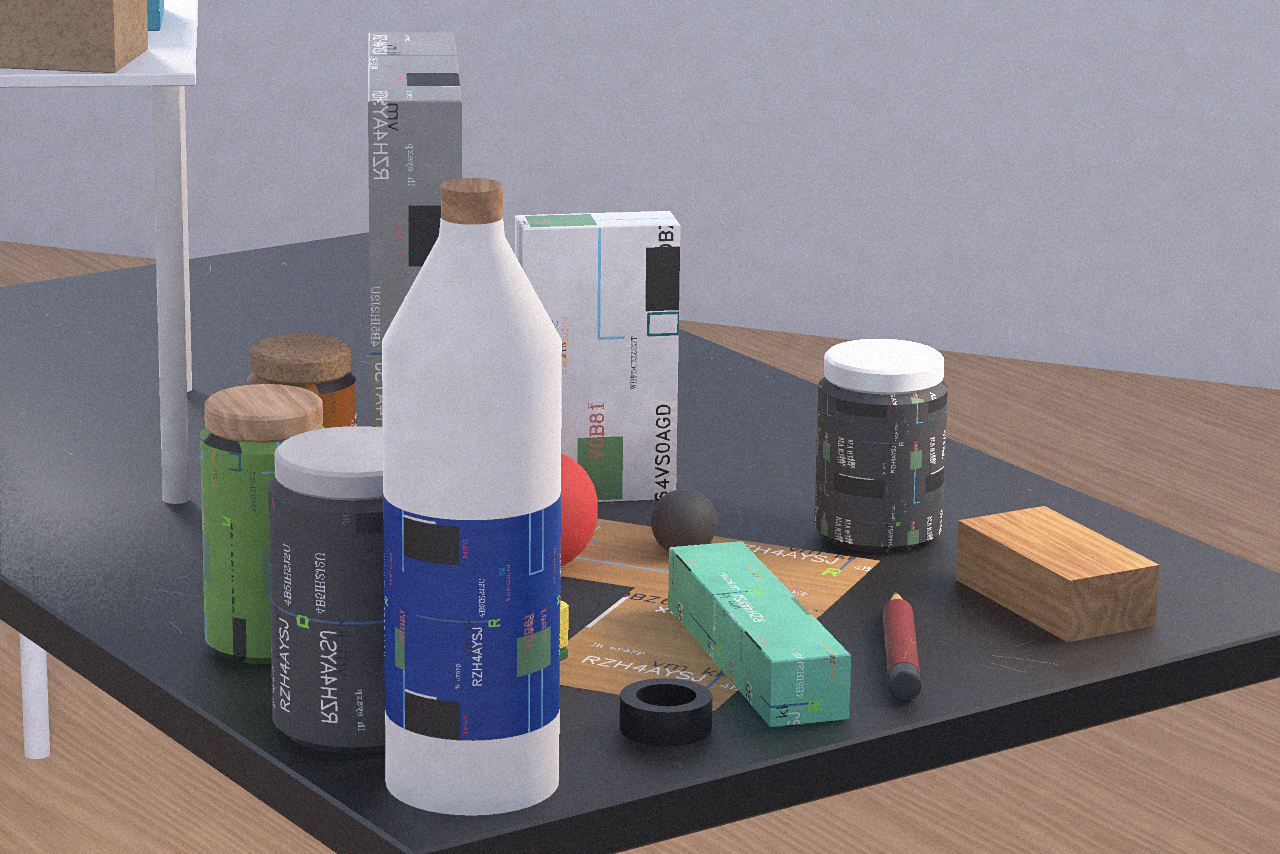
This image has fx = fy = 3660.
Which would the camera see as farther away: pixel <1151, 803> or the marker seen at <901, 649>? pixel <1151, 803>
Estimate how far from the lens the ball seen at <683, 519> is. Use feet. 7.1
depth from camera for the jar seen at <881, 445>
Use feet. 7.1
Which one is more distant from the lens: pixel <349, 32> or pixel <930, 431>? pixel <349, 32>
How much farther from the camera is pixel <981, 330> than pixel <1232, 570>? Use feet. 11.1
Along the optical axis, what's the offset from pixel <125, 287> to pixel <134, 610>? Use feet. -2.2
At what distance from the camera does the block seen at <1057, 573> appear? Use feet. 6.8
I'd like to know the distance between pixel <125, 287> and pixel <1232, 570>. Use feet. 3.2
